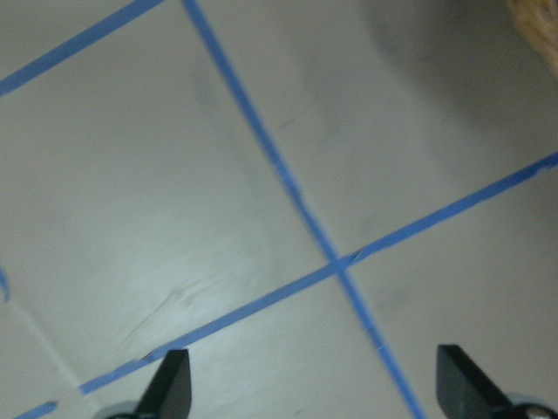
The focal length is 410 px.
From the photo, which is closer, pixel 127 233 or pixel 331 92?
pixel 331 92

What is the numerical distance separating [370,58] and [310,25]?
0.048 m

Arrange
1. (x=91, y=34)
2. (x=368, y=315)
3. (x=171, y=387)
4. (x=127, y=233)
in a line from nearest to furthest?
(x=171, y=387) → (x=91, y=34) → (x=127, y=233) → (x=368, y=315)

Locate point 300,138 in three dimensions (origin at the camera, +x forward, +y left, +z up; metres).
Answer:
(0.304, -0.015, 0.053)

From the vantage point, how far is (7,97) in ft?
0.961

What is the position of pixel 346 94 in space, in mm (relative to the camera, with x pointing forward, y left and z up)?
(297, -48, 84)

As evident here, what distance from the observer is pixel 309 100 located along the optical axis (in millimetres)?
297

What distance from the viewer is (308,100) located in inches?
11.70

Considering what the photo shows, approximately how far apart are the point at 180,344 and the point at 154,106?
7.64 inches

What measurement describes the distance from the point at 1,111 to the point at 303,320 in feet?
0.923

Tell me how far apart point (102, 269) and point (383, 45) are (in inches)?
10.77

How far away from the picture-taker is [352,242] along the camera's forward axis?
324 millimetres

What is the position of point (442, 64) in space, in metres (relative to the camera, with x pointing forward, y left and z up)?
(0.293, -0.117, 0.105)

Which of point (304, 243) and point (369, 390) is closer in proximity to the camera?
point (304, 243)

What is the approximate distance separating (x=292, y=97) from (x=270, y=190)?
7.1 cm

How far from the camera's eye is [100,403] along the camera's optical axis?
35.3 cm

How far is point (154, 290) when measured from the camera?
330 mm

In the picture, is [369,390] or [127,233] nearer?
[127,233]

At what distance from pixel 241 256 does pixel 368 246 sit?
102 mm

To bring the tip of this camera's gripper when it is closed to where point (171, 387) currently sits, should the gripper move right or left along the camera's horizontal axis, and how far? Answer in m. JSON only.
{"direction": "left", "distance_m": 0.045}

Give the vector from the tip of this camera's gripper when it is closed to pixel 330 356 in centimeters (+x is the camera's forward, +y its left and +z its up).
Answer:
(18.7, -3.0, -6.8)

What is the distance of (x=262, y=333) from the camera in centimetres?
34.0

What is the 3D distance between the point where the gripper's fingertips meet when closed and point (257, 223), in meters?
0.168

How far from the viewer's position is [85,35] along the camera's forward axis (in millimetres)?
285

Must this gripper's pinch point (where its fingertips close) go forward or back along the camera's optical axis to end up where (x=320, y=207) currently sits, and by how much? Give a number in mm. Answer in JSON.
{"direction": "forward", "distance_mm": 156}

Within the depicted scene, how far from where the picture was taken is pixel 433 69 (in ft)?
0.964

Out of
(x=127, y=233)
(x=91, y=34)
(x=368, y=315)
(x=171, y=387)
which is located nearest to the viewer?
(x=171, y=387)
